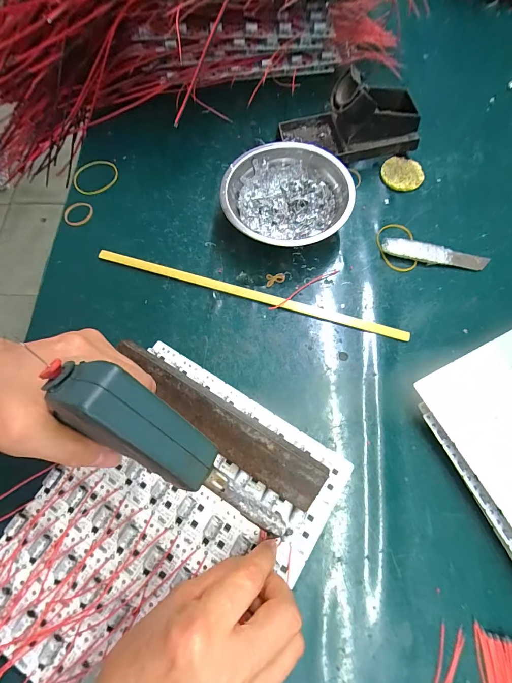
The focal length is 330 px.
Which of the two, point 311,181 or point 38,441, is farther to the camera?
point 311,181

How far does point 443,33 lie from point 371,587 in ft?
2.209

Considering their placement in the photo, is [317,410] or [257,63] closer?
[317,410]

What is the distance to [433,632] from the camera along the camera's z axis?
0.763 ft

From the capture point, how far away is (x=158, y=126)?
424 millimetres

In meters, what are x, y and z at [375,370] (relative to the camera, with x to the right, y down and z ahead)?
(0.108, 0.026, 0.297)

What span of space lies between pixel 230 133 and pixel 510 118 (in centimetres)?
34.1

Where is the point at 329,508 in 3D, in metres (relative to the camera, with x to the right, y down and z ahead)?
(0.058, 0.131, 0.258)

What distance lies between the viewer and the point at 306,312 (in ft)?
1.047

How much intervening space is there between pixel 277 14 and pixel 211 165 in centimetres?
17.4

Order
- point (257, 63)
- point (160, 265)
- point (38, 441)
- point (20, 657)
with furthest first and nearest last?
1. point (257, 63)
2. point (160, 265)
3. point (20, 657)
4. point (38, 441)

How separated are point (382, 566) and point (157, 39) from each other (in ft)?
1.893

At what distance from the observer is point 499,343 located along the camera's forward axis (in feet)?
0.892

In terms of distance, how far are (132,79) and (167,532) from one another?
0.496 m

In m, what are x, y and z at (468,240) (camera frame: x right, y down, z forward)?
(0.223, -0.107, 0.345)

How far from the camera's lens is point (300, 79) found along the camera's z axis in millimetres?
431

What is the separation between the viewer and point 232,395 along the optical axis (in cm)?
28.9

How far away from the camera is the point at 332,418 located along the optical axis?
0.283 meters

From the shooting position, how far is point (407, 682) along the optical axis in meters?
0.224

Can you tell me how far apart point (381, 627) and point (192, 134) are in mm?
525

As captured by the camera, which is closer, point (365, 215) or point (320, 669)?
point (320, 669)

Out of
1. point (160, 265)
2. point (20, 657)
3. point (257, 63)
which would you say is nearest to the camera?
point (20, 657)

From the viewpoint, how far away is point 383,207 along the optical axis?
0.362 metres
